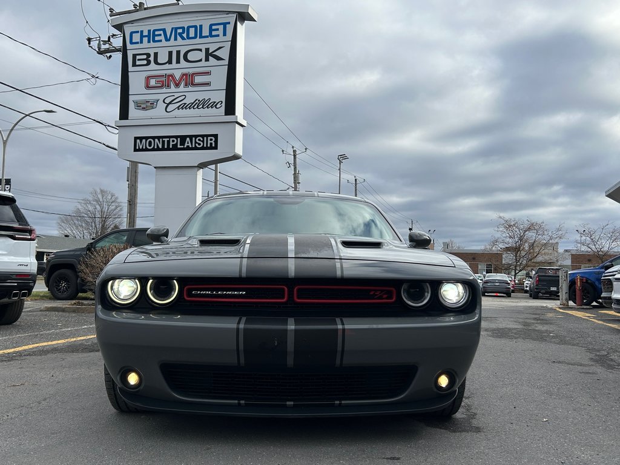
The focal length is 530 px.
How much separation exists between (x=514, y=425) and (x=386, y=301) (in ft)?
4.21

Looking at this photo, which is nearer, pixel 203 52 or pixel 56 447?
pixel 56 447

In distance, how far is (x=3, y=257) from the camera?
678cm

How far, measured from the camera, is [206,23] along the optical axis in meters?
12.5

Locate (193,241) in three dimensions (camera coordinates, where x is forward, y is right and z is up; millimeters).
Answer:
(3295, -731, -55)

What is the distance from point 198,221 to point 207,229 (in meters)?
0.21

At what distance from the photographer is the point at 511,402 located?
3.71 m

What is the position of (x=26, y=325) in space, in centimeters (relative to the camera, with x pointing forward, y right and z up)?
(779, -420, -138)

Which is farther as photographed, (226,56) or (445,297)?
(226,56)

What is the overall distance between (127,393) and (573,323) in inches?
362

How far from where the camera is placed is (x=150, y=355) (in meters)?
2.51

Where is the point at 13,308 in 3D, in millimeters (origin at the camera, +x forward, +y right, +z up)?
(7617, -4296, -1101)

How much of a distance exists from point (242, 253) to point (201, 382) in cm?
66

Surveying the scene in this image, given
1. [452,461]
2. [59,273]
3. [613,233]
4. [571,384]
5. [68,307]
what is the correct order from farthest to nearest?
1. [613,233]
2. [59,273]
3. [68,307]
4. [571,384]
5. [452,461]

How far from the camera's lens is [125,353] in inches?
100.0

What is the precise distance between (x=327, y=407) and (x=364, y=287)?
0.60 metres

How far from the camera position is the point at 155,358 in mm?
2510

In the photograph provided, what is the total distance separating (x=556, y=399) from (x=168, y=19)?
12.2 meters

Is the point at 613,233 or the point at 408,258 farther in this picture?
the point at 613,233

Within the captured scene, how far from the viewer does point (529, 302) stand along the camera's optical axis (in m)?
20.7

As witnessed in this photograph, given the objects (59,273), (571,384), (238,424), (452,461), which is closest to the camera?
(452,461)

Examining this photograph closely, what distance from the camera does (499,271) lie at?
71812mm

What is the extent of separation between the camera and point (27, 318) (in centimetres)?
884
